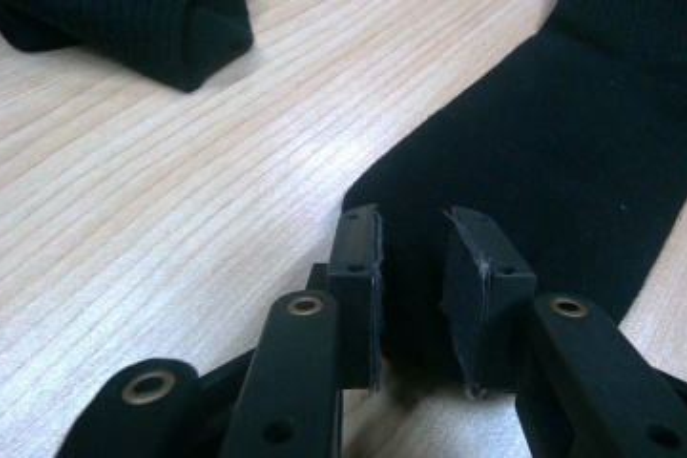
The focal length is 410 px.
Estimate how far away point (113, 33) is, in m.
0.13
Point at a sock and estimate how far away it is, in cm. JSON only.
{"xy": [571, 147], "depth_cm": 13.0}
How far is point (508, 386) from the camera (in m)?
0.07
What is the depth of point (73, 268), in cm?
10.4
